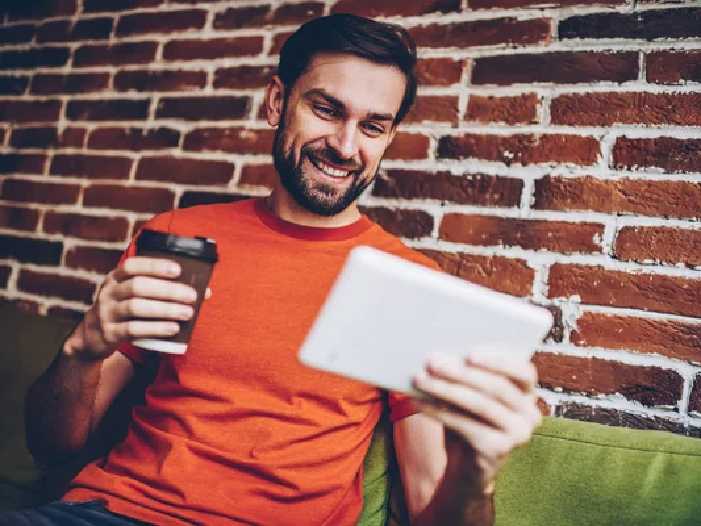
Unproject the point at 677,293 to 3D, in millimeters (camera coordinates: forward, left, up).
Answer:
(1017, -620, -58)

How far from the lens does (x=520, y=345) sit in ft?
1.85

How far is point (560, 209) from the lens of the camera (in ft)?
3.65

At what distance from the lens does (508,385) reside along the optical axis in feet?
1.88

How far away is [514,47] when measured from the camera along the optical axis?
119 cm

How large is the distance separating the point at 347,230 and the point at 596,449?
0.60 m

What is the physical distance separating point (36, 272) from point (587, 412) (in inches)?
59.9

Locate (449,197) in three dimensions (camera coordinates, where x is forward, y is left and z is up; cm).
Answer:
(120, -22, 15)

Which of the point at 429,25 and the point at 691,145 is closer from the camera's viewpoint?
the point at 691,145

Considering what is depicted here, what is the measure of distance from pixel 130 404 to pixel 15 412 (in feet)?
1.05

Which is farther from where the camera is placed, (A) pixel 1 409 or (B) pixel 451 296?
(A) pixel 1 409

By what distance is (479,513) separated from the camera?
0.71 m

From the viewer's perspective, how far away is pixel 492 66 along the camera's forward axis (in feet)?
3.93

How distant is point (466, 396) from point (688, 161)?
2.58ft

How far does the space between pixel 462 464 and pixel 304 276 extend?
0.49 meters

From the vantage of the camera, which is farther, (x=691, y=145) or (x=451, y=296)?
(x=691, y=145)

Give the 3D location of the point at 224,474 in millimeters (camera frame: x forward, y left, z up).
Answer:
(897, 212, -354)

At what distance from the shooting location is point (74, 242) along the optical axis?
1556 mm

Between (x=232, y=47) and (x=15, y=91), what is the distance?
2.70 feet

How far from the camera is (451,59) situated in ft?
4.07

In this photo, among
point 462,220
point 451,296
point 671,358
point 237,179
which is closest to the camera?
point 451,296

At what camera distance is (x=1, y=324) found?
4.49 feet

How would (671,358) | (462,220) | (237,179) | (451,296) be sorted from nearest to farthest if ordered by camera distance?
(451,296), (671,358), (462,220), (237,179)
